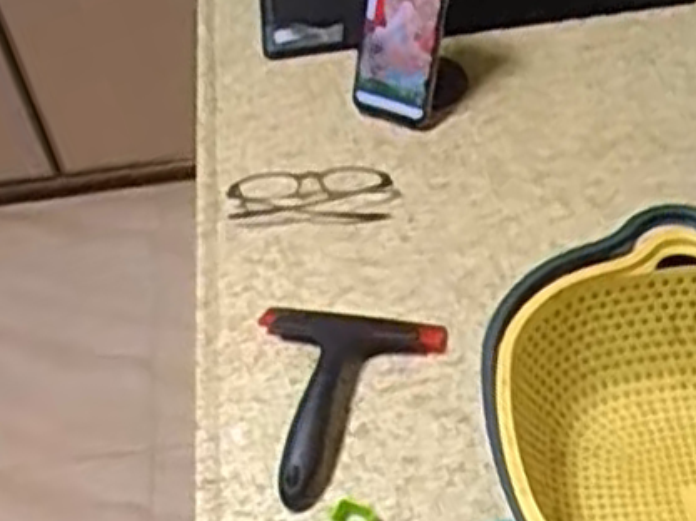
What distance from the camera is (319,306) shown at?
874 millimetres

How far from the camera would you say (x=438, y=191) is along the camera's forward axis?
0.942 meters

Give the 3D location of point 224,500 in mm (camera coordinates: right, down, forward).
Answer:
(-82, 159, 758)

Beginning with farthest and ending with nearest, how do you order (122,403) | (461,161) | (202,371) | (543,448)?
(122,403) > (461,161) > (202,371) > (543,448)

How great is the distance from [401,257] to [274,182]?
12.5cm

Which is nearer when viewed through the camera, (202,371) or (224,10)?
(202,371)

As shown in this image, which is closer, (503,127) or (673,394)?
(673,394)

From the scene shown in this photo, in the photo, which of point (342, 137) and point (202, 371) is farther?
point (342, 137)

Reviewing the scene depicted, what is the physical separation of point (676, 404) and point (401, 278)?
24.4 cm

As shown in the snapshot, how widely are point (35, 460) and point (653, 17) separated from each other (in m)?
1.169

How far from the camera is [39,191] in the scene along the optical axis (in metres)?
2.139

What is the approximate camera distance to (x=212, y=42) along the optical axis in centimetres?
114.0

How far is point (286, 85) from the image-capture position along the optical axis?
3.517ft

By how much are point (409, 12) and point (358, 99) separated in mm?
100

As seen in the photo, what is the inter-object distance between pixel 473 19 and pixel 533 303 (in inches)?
17.31

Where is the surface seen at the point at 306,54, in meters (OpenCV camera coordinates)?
(-0.037, -0.190, 1.095)

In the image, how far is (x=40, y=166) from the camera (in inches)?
93.49

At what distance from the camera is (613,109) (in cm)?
98.7

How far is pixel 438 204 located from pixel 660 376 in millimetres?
257

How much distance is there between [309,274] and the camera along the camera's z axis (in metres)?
0.898

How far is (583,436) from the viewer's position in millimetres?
732

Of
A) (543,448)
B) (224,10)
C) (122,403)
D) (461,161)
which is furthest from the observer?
(122,403)

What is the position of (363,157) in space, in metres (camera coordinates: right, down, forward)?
(0.014, -0.087, 0.994)
